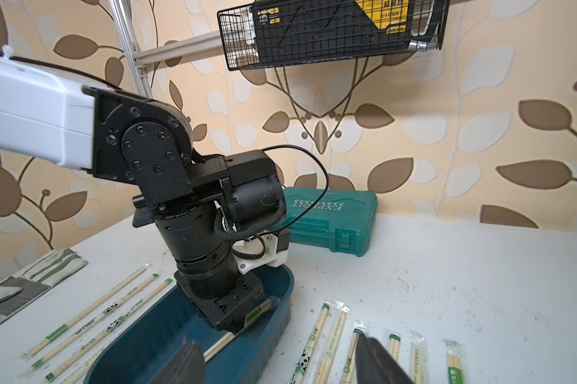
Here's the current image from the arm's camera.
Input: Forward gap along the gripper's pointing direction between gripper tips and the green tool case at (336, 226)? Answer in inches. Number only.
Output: 14.1
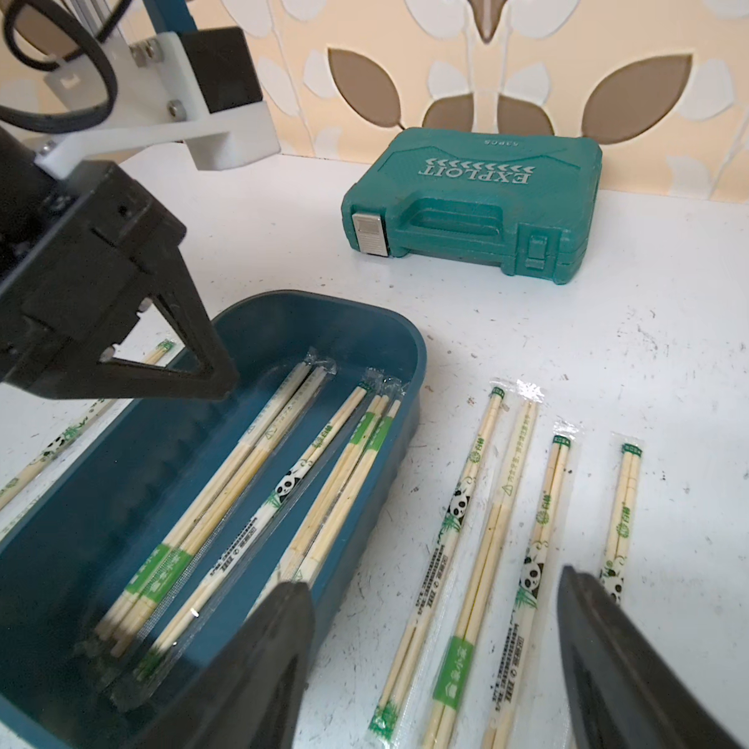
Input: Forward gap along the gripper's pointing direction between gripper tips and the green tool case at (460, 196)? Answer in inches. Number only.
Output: 15.0
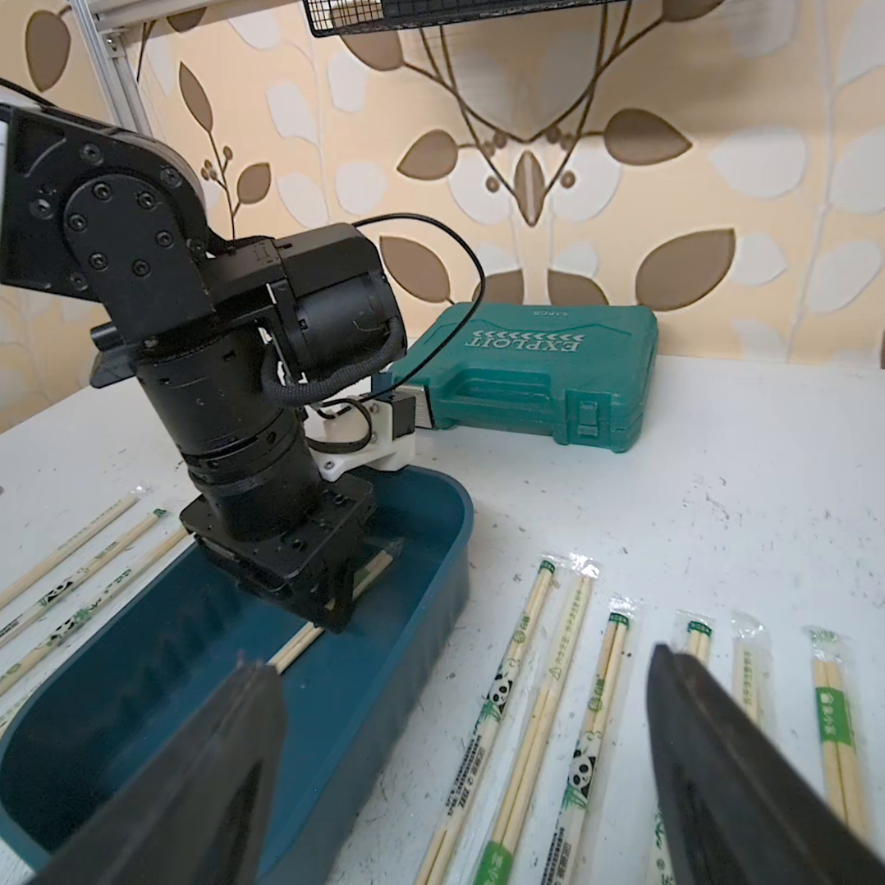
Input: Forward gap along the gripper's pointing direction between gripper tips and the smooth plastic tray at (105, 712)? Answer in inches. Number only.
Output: 5.2
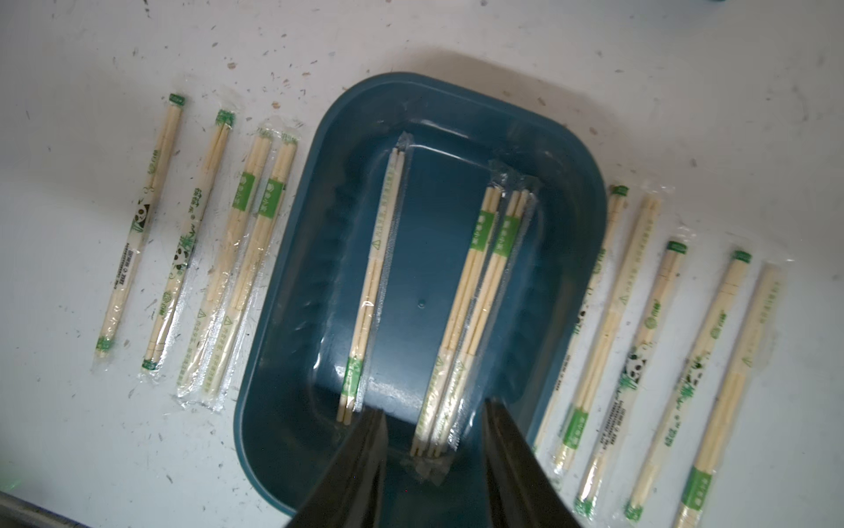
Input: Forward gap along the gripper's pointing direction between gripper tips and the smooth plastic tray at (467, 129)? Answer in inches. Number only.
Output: 5.7
